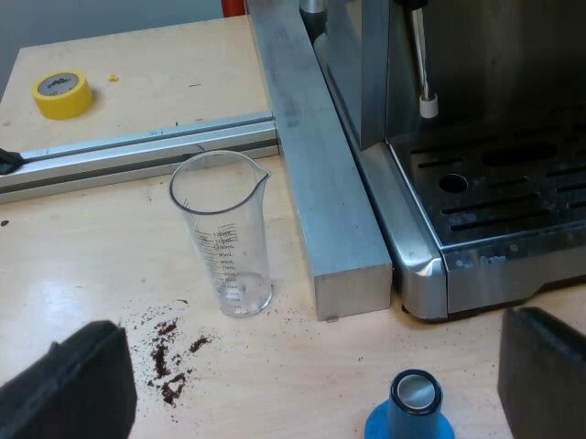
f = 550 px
which one is more distant the steam wand or the blue tamper
Answer: The steam wand
Would the yellow tape roll make it through a 0.1 meters-wide passage? True or false?
Answer: True
What's the camera's distance to the espresso machine?
Answer: 0.342 meters
